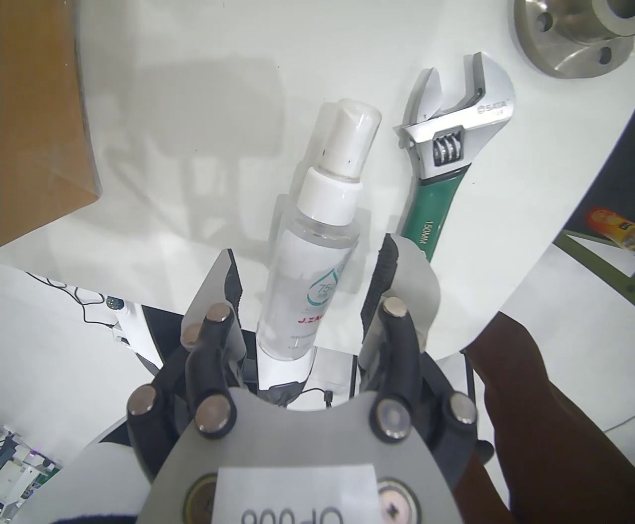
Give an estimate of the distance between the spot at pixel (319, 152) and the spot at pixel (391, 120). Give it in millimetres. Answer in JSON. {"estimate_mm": 36}
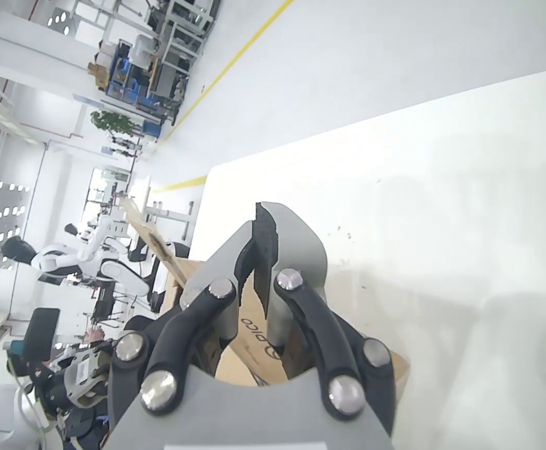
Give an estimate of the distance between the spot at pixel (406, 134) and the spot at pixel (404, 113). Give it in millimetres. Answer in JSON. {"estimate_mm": 27}
